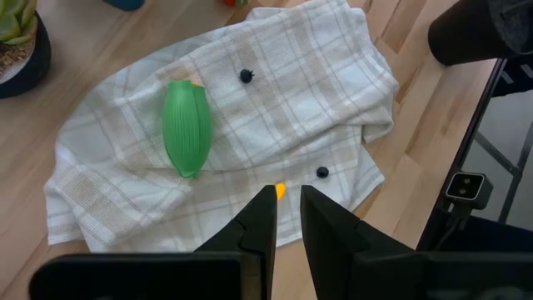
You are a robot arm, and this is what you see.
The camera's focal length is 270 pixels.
gap fingertips the white checked towel at x=295, y=119:
224 millimeters
